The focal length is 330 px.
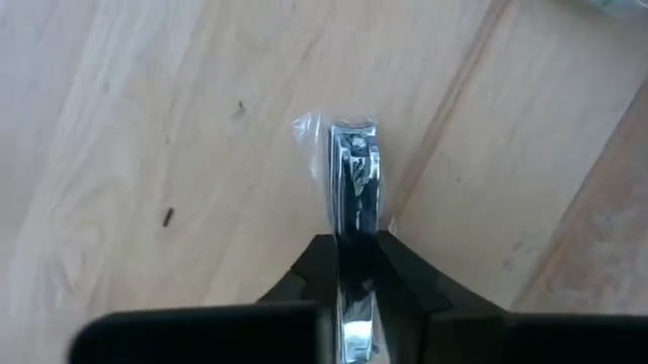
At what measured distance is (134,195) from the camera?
0.14 metres

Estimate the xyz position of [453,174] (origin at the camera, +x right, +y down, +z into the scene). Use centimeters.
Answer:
(4.1, -0.4, 10.5)

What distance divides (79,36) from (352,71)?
4.68 inches

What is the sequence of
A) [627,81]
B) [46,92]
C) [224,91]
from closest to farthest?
[627,81]
[224,91]
[46,92]

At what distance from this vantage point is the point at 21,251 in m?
0.15

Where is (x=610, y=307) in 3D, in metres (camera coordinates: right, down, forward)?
(0.085, 0.037, 0.097)

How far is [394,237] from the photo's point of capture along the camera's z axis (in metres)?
0.10

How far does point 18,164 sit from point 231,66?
117 millimetres

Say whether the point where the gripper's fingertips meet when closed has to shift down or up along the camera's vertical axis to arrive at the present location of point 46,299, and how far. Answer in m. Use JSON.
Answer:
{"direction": "down", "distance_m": 0.035}

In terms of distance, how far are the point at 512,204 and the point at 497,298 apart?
0.03 m

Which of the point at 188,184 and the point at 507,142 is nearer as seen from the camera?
the point at 507,142

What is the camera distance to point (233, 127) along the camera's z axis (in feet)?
0.40

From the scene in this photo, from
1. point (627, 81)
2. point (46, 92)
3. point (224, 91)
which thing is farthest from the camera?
point (46, 92)

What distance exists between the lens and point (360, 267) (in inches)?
3.98

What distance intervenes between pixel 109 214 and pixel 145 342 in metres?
0.13

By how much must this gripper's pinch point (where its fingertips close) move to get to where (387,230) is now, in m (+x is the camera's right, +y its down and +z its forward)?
(0.010, -0.004, 0.002)

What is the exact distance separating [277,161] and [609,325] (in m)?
0.10

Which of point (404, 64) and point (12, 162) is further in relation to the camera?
point (12, 162)

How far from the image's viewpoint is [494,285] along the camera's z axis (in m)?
0.10

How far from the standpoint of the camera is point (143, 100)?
13.2 centimetres

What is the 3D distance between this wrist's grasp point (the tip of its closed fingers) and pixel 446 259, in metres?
0.03

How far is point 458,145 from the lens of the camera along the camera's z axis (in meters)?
0.10

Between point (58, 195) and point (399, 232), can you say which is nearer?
point (399, 232)

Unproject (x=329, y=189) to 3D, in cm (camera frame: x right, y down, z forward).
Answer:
(0.1, 0.1, 11.1)

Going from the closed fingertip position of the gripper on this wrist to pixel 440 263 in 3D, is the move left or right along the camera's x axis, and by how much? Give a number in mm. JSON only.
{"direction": "right", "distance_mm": 28}

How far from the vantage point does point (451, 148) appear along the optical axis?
0.344 ft

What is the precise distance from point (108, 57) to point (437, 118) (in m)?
0.13
